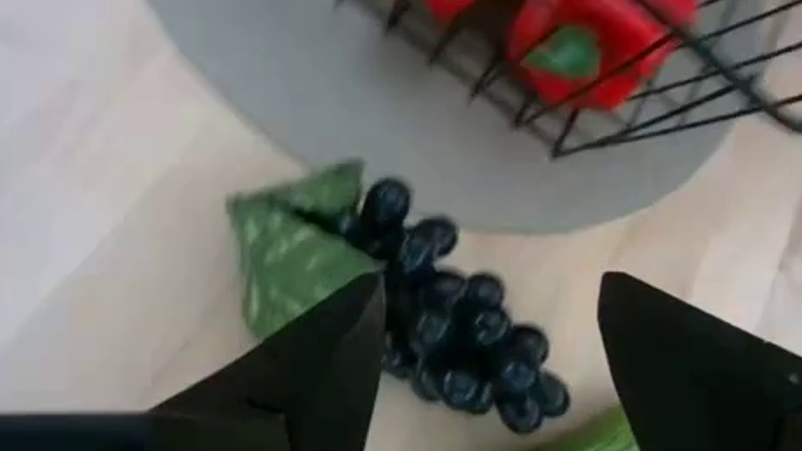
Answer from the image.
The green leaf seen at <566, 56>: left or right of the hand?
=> Right
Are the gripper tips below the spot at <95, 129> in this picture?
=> Yes
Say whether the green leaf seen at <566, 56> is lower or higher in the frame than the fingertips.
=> Higher
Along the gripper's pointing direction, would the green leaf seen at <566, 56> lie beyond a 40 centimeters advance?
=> No
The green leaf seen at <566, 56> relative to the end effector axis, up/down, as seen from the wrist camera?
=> Up by 3.1 centimeters
